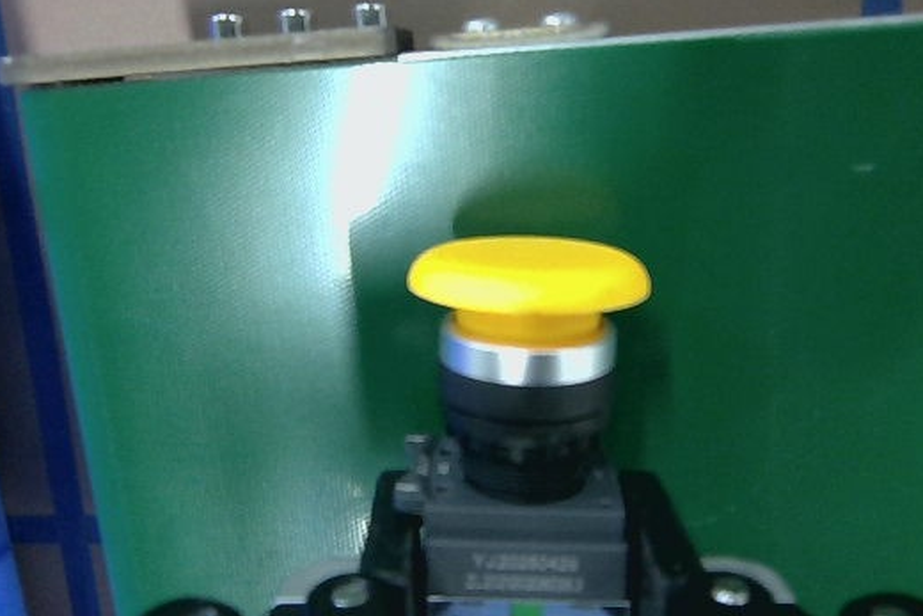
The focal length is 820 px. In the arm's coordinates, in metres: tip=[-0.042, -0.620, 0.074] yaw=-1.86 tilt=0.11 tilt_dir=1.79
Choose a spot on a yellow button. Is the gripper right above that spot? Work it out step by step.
Yellow button: at (519, 290)
Going straight down, the gripper lands at: (530, 518)
Error right in the picture ~ -0.001 m
Error up in the picture ~ 0.051 m
Picture right, in the arm's axes = (cos(yaw), sin(yaw)) = (cos(-1.86), sin(-1.86)) = (-0.285, -0.958)
Picture up, in the arm's axes = (-sin(yaw), cos(yaw)) = (0.958, -0.285)
Move = error right * picture right + error up * picture up = -0.001 * (-0.285, -0.958) + 0.051 * (0.958, -0.285) = (0.049, -0.014) m
Target = tip + move = (-0.042, -0.620) + (0.049, -0.014) = (0.007, -0.634) m
Length of the move = sqrt(0.049**2 + (-0.014)**2) = 0.051 m
Lined up (within 0.02 m)? 0.051 >= 0.02, so no
